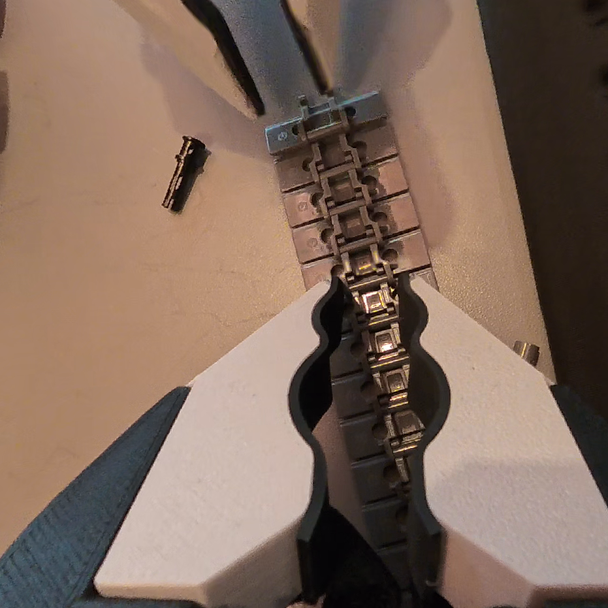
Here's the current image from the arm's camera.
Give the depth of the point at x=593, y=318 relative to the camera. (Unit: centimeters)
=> 12.3 centimeters.
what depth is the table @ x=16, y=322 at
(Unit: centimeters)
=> 19.0 centimeters.
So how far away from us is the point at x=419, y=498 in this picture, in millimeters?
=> 71 millimeters.
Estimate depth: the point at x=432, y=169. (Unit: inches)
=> 6.3 inches.
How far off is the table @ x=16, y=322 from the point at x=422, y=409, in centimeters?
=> 14.7 centimeters.
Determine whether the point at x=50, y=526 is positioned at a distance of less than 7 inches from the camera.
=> Yes.
